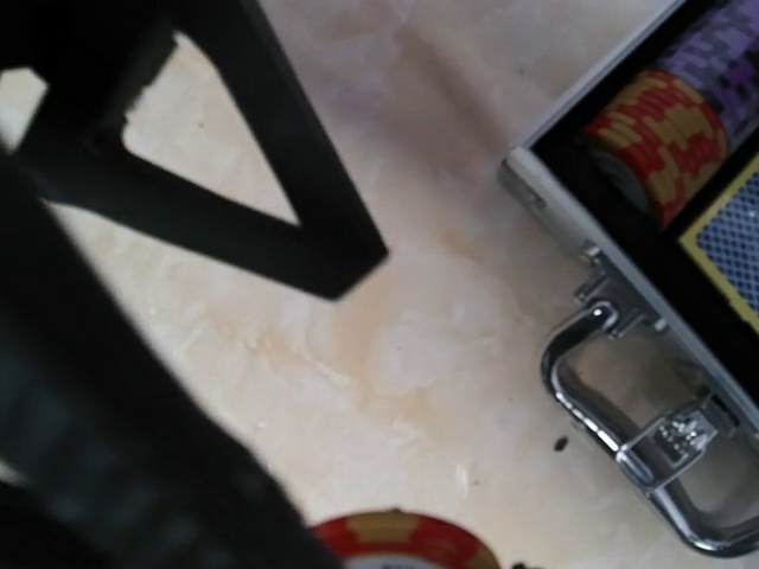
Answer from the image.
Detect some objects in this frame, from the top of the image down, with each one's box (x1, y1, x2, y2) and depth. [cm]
purple poker chip: [653, 0, 759, 149]; 16.1 cm
red and yellow poker chip: [583, 71, 728, 226]; 15.9 cm
red and yellow poker chip: [314, 511, 499, 569]; 8.3 cm

